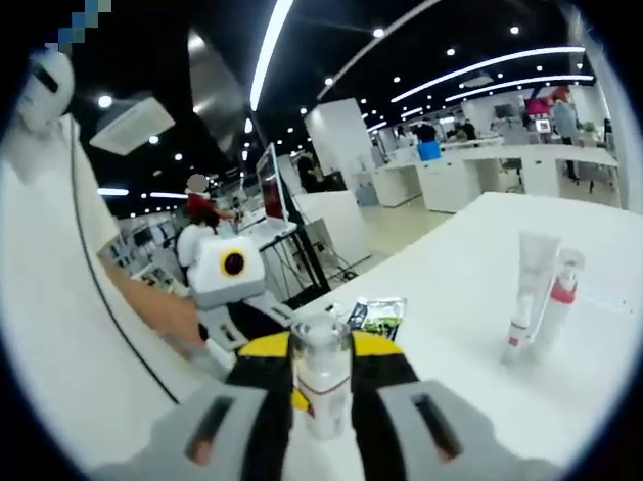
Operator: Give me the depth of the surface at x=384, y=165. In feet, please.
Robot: The surface at x=384, y=165 sits about 11.3 ft away.
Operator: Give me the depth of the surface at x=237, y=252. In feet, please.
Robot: The surface at x=237, y=252 sits about 0.6 ft away.
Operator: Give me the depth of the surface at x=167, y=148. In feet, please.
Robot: The surface at x=167, y=148 sits about 9.6 ft away.
